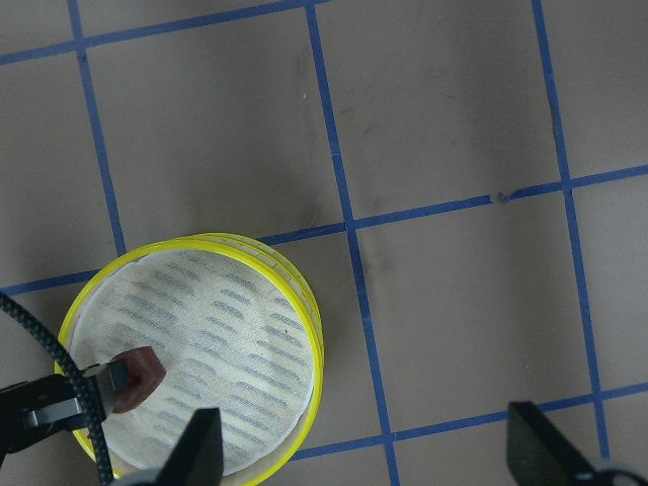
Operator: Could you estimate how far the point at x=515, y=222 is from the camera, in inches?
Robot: 19.9
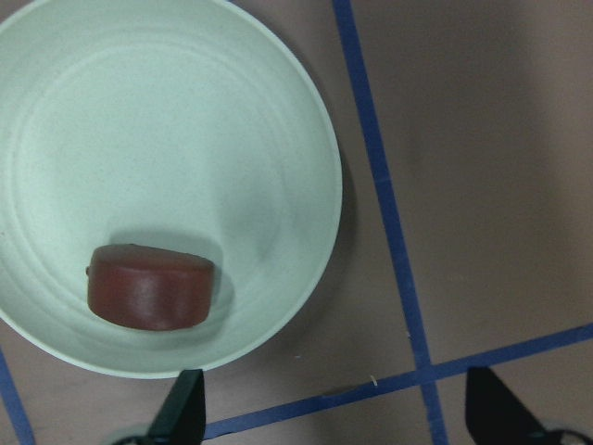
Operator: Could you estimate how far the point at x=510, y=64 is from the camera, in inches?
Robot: 9.5
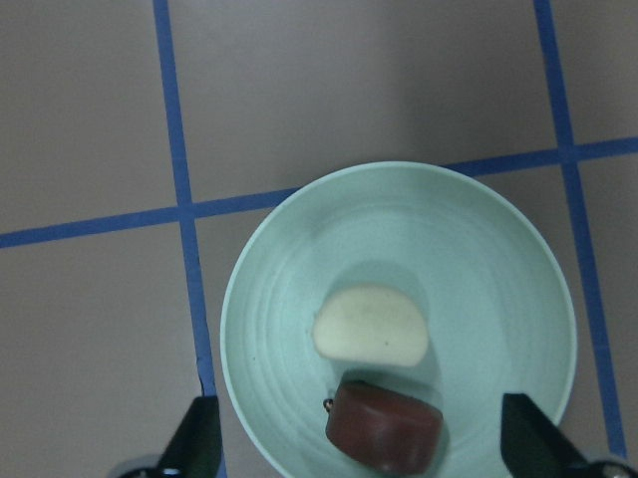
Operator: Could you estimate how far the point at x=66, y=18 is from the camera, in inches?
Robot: 12.0
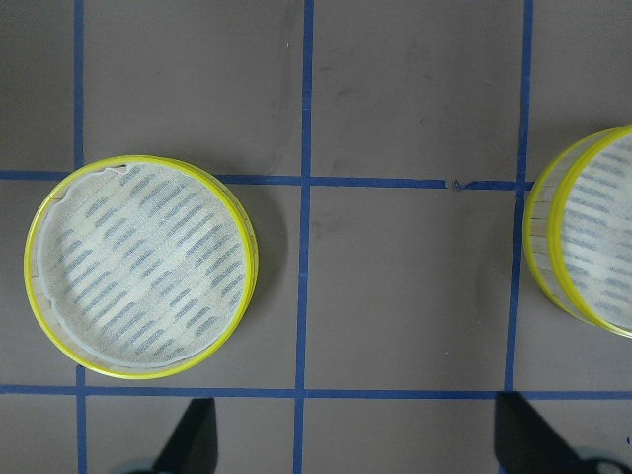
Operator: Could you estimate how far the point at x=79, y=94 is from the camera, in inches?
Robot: 19.1
